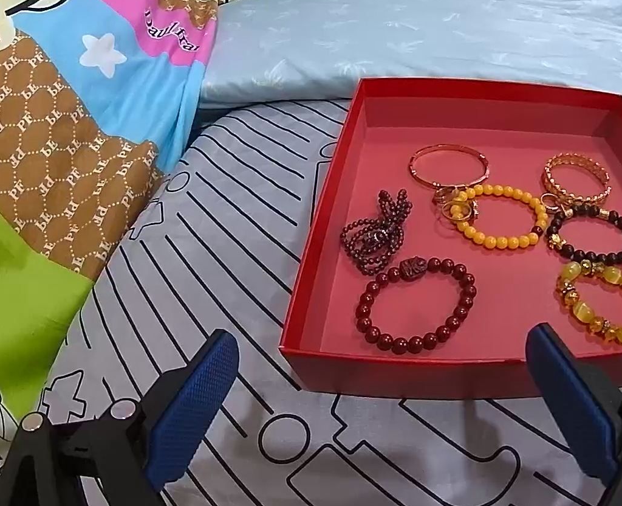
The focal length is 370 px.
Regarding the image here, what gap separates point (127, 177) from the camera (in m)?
0.311

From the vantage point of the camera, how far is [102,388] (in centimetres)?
19.7

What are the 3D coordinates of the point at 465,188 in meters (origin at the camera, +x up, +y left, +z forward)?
(0.045, -0.108, 0.244)

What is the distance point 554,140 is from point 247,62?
0.333m

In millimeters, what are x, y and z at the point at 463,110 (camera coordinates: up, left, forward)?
(121, -127, 280)

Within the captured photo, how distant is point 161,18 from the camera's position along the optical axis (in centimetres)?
44.5

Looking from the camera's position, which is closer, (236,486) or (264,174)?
(236,486)

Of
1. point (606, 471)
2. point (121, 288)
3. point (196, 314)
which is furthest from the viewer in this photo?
point (121, 288)

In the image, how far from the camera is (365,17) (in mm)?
444

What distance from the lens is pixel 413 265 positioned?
206 mm

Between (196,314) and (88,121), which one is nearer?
(196,314)

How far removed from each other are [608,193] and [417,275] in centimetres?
16.6

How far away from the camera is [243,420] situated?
175mm

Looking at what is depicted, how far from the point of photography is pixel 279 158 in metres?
0.315

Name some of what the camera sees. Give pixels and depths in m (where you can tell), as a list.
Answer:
- dark red bead bracelet [418,308]
- light blue folded quilt [500,22]: 0.392 m
- dark bead string [376,232]
- cartoon monkey blanket [14,70]
- shallow red box [500,377]: 0.129 m

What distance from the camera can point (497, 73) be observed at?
291 millimetres

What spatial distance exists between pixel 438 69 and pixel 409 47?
7.5 cm

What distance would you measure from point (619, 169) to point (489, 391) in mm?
233
